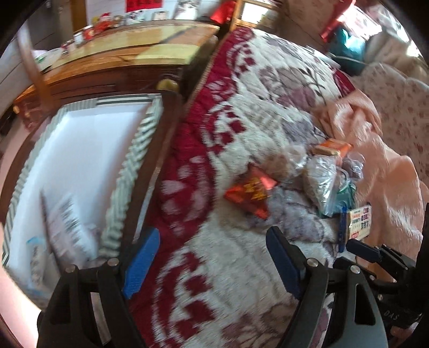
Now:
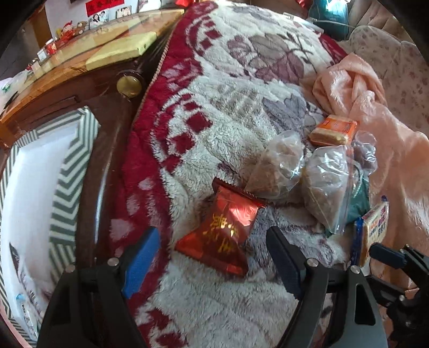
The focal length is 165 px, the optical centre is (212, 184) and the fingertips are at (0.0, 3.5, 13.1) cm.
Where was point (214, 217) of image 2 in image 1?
[251, 179]
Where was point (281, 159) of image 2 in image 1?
[290, 156]
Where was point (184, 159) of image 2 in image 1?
[226, 148]
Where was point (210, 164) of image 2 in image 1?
[244, 154]
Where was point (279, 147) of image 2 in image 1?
[290, 150]
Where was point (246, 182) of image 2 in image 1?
[266, 170]
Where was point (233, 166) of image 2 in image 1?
[258, 158]
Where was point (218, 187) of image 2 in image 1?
[251, 166]
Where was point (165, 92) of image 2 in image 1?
[210, 100]
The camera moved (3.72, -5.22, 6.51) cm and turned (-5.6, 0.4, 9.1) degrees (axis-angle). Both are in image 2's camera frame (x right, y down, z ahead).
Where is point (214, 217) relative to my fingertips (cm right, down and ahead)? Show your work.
In image 1: (251, 179)
Lens distortion: small
Without the rotation = (251, 179) rotated by (5.6, -0.4, -9.1) degrees = (248, 157)
Parallax in y = 157 - 217 = -60 px
Pixels from centre = 157 - 184 = -27 px
Depth = (focal length * move down - pixels from centre * move ahead) / parallax = (165 * (-5.22) - (-27) * 6.51) / (-60) = (-861.3 - (-175.77)) / (-60) = -685.53 / (-60) = 11.4 cm
Right of the camera = (x - centre x) * depth / focal length = (214 - 212) * 11.4 / 165 = 0.1 cm
Down from the camera = (y - centre y) * depth / focal length = (217 - 184) * 11.4 / 165 = 2.3 cm
Offset = (right, down, depth) - fingertips = (0.1, 2.3, 11.4) - (0.0, 3.5, 13.1) = (0.1, -1.2, -1.7) cm
Between the fingers? maybe
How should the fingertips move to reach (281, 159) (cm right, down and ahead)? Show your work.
In image 1: (290, 156)
Lens distortion: too large to triangulate
Depth ~ 13.7 cm
Right of the camera ~ 6.1 cm
Down from the camera ~ -2.2 cm
Offset = (right, down, depth) - fingertips = (6.1, -2.2, 13.7) - (0.0, 3.5, 13.1) = (6.1, -5.7, 0.6) cm
Between the fingers? no
